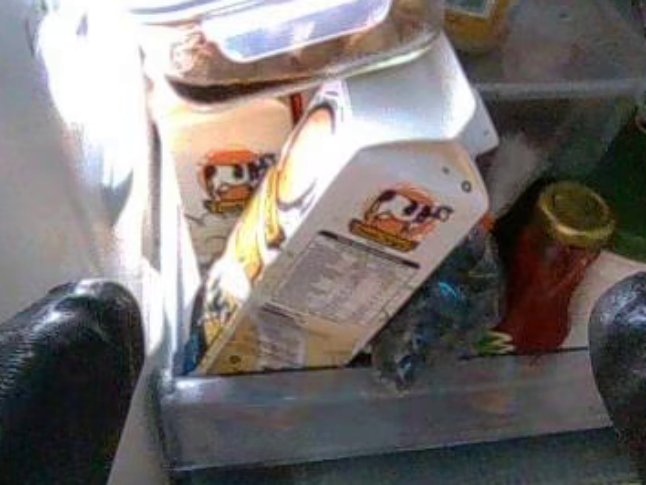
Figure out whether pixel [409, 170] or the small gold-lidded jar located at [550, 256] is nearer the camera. pixel [409, 170]
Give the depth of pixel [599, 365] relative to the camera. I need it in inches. 3.9
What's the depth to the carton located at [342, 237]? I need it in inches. 12.6
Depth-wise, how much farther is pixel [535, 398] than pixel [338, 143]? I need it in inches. 5.1
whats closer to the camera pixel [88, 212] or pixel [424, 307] pixel [88, 212]
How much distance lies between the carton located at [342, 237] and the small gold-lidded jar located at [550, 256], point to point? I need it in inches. 4.4
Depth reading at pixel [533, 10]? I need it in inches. 15.4
